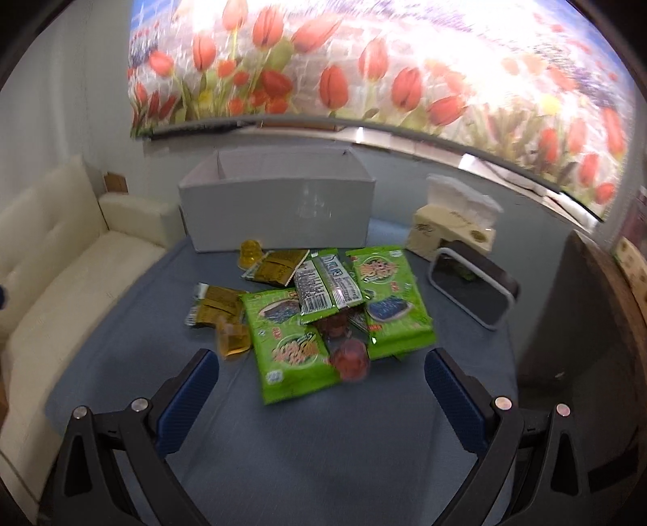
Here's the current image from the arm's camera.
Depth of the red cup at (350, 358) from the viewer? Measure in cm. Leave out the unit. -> 23.6
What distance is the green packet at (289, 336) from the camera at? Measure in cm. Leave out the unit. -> 26.0
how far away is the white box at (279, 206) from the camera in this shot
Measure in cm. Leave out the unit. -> 34.0
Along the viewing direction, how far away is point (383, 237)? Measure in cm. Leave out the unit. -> 43.8
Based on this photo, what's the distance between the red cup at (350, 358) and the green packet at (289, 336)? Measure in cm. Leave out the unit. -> 6.9
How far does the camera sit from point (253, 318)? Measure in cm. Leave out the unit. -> 26.8
